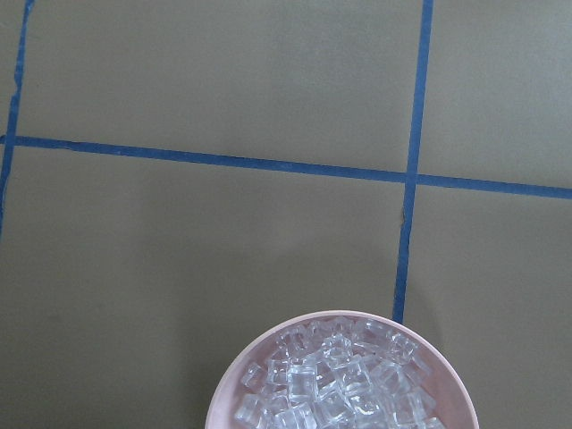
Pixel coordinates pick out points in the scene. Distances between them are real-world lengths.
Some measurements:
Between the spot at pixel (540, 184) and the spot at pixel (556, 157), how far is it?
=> 31 mm
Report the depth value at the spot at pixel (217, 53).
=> 414 mm
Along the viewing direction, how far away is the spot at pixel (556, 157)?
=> 399 mm
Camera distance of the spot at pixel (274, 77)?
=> 411 mm
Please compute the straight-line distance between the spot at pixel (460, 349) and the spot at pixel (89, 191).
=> 394 mm
